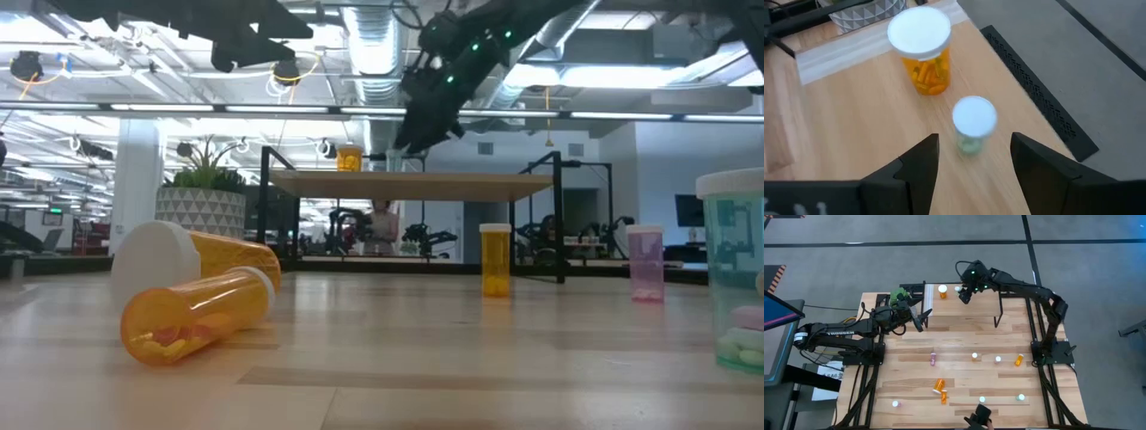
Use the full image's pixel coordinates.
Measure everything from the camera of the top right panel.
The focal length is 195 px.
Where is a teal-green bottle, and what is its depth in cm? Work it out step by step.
Location: (972, 127)
Opposite edges: (955, 128), (997, 119)
Size in pixels = √((997 - 955)² + (128 - 119)²) = 43 px
Actual size ≈ 2.4 cm
Depth = focal length · actual size / size in pixels = 195 · 2.4 / 43 = 10.9 cm
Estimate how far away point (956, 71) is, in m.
0.196
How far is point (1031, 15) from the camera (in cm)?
157.5
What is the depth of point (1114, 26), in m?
1.497
